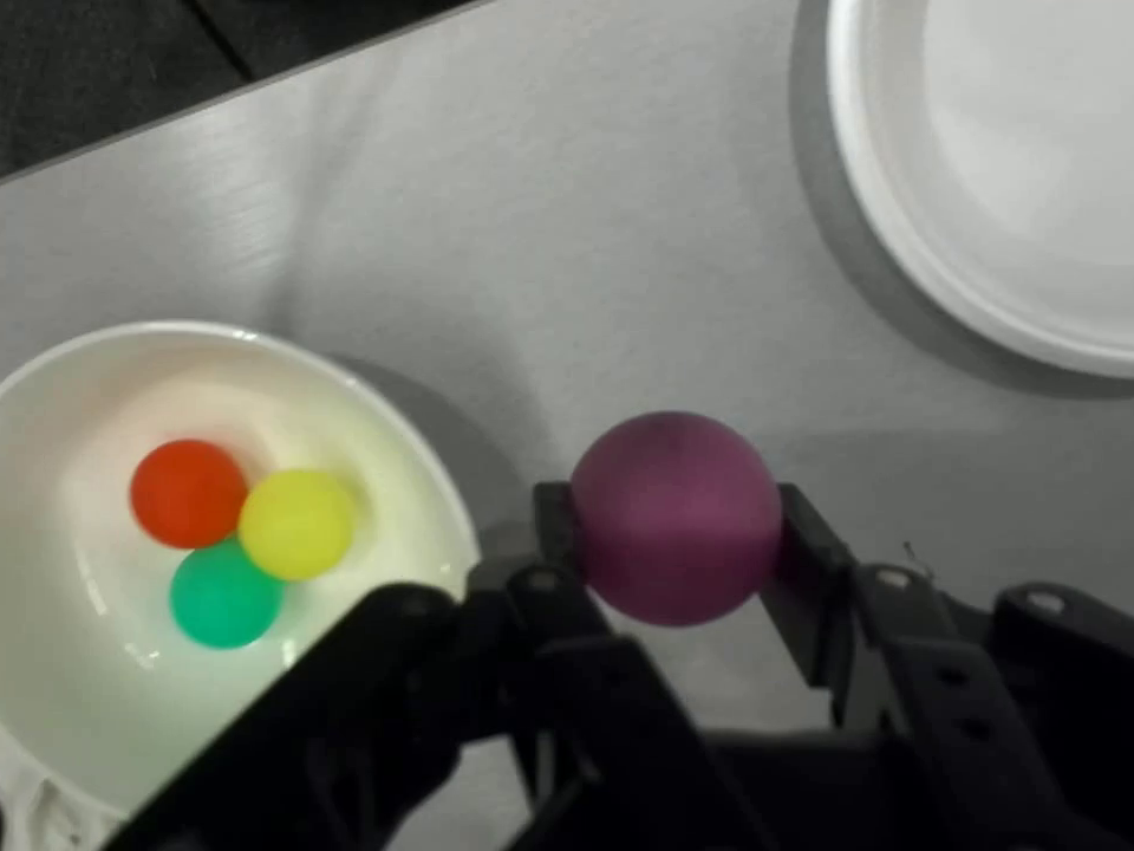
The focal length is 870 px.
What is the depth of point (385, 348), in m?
0.329
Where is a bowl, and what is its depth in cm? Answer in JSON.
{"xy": [19, 557], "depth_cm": 30.4}
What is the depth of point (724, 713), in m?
0.362
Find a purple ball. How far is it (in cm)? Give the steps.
Location: (678, 518)
Edges: (666, 411), (691, 626)
Apparent size = sqrt((691 - 666)^2 + (626 - 411)^2) = 216 px
Real size: about 3.9 cm
Depth = focal length * real size / apparent size = 870 * 3.9 / 216 = 15.7 cm
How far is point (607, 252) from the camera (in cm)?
31.6
